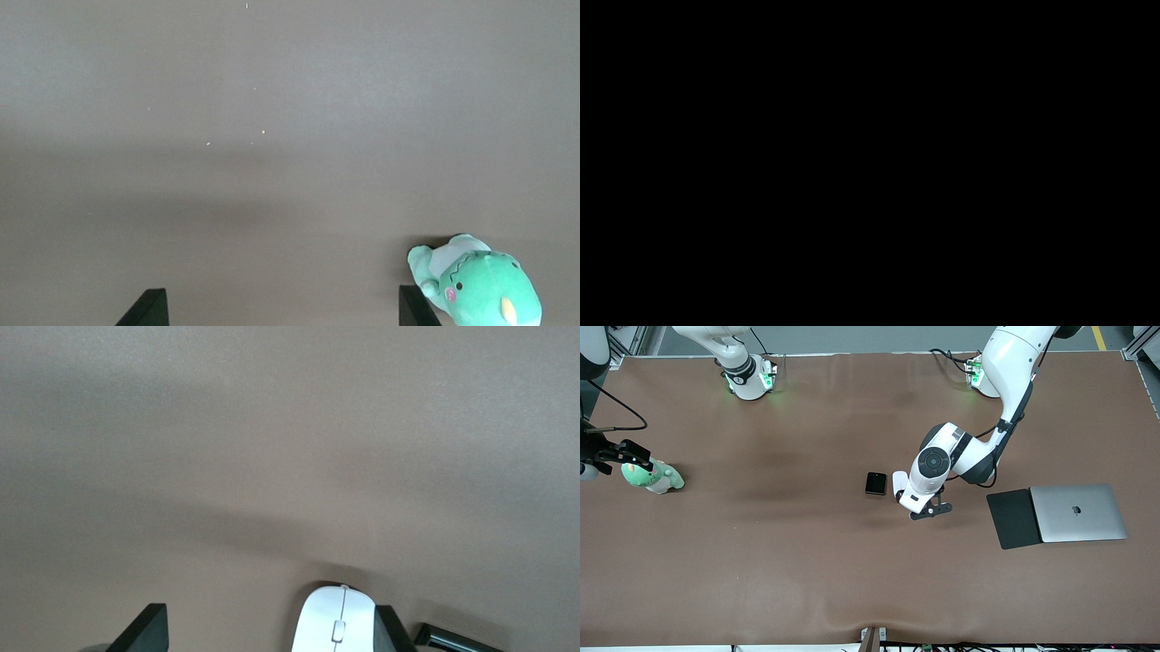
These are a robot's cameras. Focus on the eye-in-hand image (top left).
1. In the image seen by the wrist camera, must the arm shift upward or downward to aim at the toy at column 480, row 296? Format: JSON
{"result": "down"}
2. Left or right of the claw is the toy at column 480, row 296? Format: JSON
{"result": "right"}
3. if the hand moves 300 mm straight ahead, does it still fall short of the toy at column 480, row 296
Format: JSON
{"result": false}
